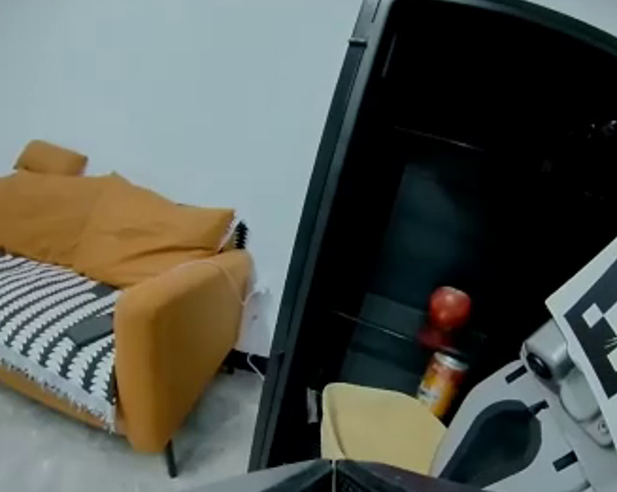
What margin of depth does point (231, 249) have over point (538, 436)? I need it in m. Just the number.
0.901
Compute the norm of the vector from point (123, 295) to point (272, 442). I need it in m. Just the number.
0.353
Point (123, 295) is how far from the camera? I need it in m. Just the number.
0.449
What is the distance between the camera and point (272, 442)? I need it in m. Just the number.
0.355
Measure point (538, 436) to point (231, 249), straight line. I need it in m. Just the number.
0.991
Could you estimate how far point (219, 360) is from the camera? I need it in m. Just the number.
0.893
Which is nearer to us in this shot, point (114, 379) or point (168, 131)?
point (114, 379)
